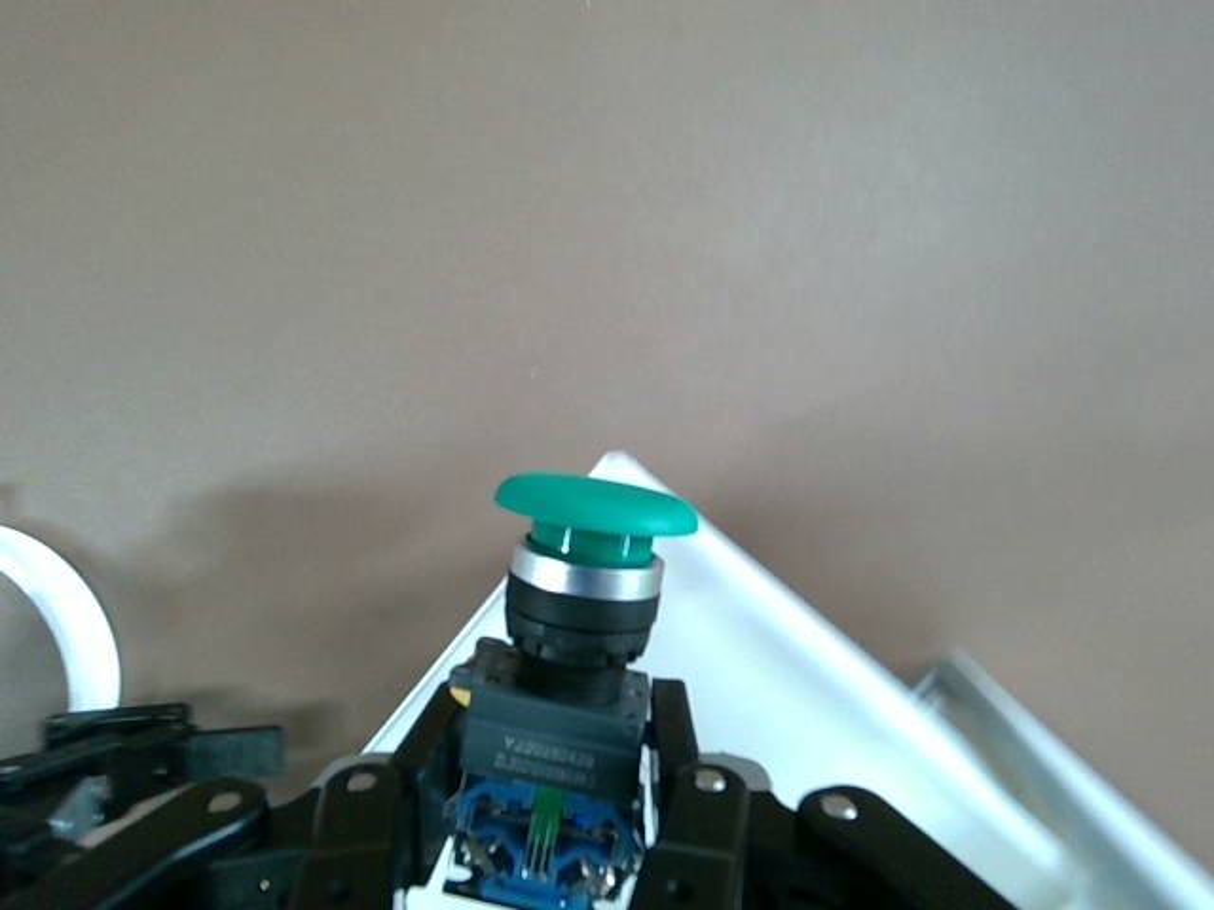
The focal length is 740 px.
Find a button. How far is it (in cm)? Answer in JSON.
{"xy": [594, 503], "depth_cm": 13.4}
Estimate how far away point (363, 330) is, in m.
0.355
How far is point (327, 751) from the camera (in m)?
0.390
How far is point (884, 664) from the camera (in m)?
0.342
